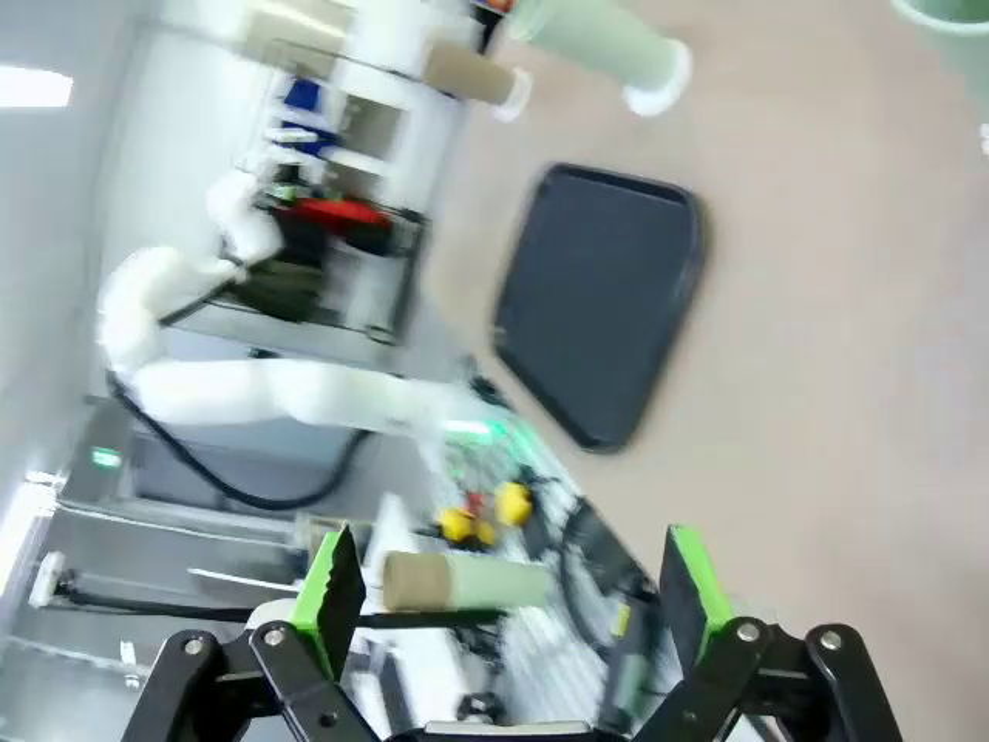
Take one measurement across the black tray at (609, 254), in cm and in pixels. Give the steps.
Actual span ≈ 26.2 cm
Opposite edges: (554, 417), (635, 180)
Span in the image = sqrt((635 - 554)^2 + (417 - 180)^2) = 250 px
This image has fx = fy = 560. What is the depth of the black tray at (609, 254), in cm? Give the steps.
Depth = focal length * actual span / span in the image = 560 * 26.2 / 250 = 58.7 cm
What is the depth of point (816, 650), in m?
0.084
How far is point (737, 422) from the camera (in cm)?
38.8
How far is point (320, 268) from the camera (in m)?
4.033
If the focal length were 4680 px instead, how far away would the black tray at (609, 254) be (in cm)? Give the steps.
Depth = focal length * actual span / span in the image = 4680 * 26.2 / 250 = 490.5 cm
